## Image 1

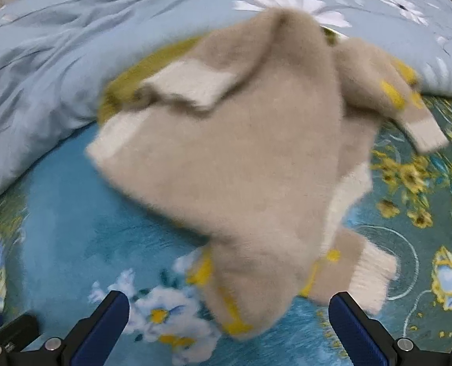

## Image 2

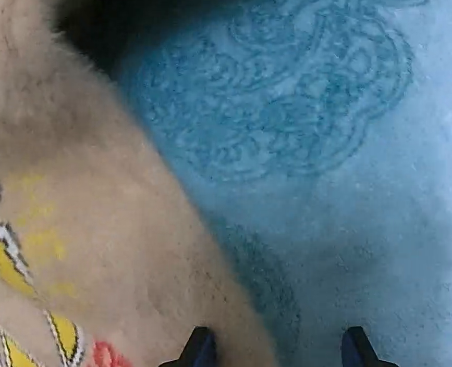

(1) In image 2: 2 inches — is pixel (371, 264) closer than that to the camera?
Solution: no
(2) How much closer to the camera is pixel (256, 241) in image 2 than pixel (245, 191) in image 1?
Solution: 3.6 inches
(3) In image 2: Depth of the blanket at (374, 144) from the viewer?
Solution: ~4.0 inches
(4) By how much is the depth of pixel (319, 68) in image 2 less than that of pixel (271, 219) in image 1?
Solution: 3.4 inches
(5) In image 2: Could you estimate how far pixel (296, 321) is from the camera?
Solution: ~4.4 inches
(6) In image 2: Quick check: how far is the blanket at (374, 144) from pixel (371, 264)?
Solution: ~1.7 inches
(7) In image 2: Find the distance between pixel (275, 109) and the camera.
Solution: ~4.5 inches
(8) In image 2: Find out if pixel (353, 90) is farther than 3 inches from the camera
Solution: yes
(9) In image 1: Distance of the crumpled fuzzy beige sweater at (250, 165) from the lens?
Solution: ~8.8 inches
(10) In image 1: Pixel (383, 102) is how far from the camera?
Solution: ~9.9 inches
